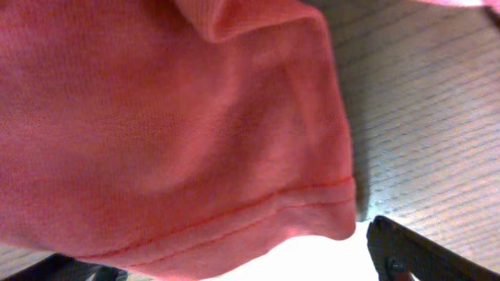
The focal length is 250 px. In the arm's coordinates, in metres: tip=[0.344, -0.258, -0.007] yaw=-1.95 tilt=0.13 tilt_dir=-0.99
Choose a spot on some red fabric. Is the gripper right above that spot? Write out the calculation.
Red fabric: pixel (176, 141)
Going straight down, the gripper lands at: (249, 230)
Error right in the picture ≈ -0.021 m
Error up in the picture ≈ 0.040 m
Picture right, in the arm's axes = (cos(yaw), sin(yaw)) = (cos(-1.95), sin(-1.95)) = (-0.370, -0.929)
Picture up, in the arm's axes = (-sin(yaw), cos(yaw)) = (0.929, -0.370)
Move = error right · picture right + error up · picture up = -0.021 · (-0.370, -0.929) + 0.040 · (0.929, -0.370) = (0.045, 0.005) m
Goal = tip + move = (0.344, -0.258) + (0.045, 0.005) = (0.389, -0.253) m
Distance to move = √(0.045² + 0.005²) = 0.045 m
Lined up (within 0.02 m)? 0.045 ≥ 0.02, so no
